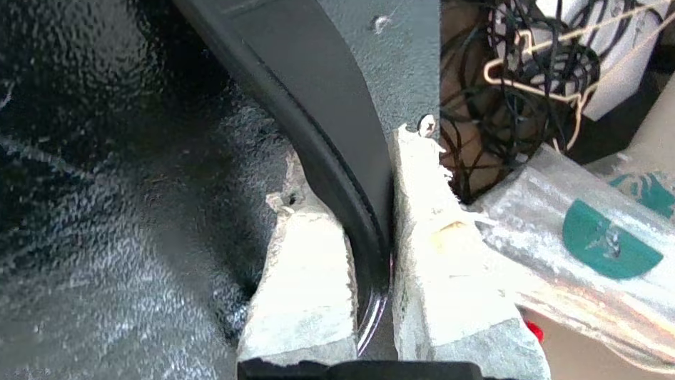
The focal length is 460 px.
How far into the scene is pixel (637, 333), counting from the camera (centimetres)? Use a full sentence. Pixel (637, 333) has a depth from the camera of 43.7 cm.
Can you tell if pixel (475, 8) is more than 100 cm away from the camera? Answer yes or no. no
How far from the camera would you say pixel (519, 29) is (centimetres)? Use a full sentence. Measured from the camera, pixel (519, 29) is 60.1 cm away.
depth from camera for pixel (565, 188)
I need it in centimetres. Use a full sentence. Pixel (565, 188) is at a depth of 49.1 cm.
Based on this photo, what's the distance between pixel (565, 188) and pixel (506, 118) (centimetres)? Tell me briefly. Straight-line distance, pixel (565, 188) to pixel (506, 118): 23.7 cm.
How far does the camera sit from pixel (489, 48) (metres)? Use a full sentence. The camera sees pixel (489, 48) at a depth of 0.633 m.
